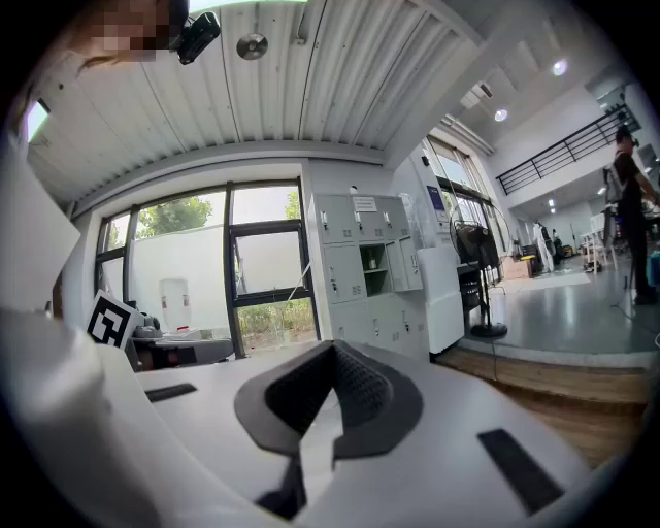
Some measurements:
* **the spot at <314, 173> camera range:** 176 centimetres
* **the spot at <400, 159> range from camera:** 190 centimetres
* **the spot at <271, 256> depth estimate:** 179 centimetres
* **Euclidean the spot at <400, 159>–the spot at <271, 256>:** 223 centimetres
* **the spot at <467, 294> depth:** 163 centimetres
